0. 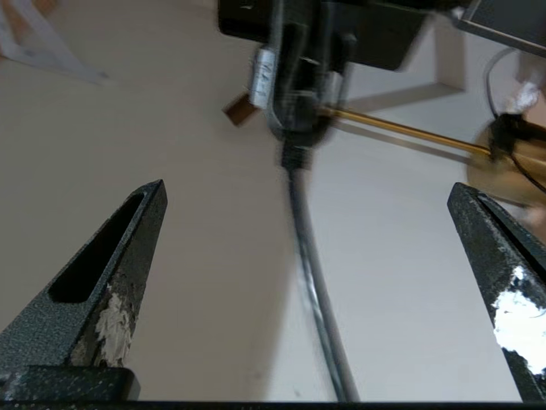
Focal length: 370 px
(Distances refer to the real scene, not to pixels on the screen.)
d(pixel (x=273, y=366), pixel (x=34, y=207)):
34.3 centimetres.
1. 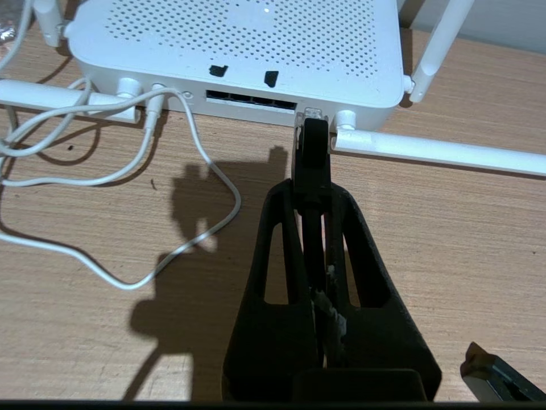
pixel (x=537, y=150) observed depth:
26.0 centimetres.
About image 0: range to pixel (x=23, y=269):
41.3 centimetres.
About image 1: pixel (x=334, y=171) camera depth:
23.8 centimetres.
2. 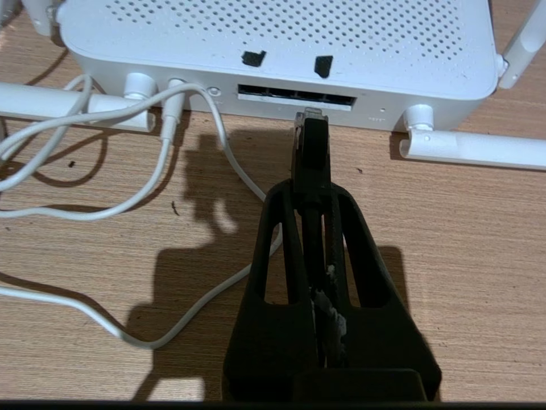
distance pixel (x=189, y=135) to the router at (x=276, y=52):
5.9 centimetres.
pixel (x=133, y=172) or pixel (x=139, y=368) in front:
Pixel (x=139, y=368).
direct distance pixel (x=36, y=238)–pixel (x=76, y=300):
3.8 centimetres.
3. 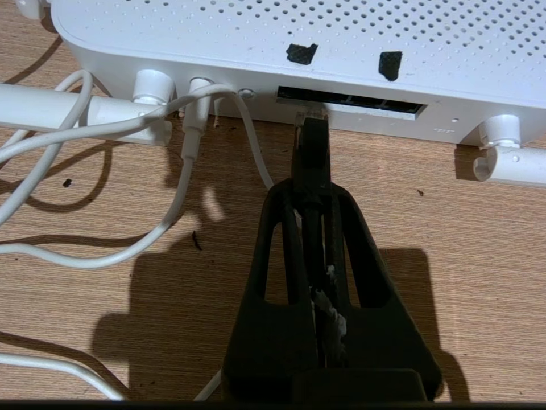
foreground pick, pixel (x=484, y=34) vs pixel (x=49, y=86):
Pixel (x=484, y=34).
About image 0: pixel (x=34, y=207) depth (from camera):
45.3 centimetres.
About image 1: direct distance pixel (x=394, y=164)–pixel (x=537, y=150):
11.0 centimetres.
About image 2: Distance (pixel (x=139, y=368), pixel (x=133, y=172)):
8.8 centimetres.
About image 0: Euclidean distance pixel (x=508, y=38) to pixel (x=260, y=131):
34.5 centimetres.
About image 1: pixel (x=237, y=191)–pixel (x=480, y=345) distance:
16.3 centimetres.
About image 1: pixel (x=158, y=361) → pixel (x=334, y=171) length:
14.9 centimetres.
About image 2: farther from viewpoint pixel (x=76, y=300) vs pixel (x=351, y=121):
Pixel (x=351, y=121).
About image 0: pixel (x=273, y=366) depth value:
40.4 centimetres.
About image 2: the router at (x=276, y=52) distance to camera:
16.3 centimetres.
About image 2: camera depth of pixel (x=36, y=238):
16.6 centimetres.
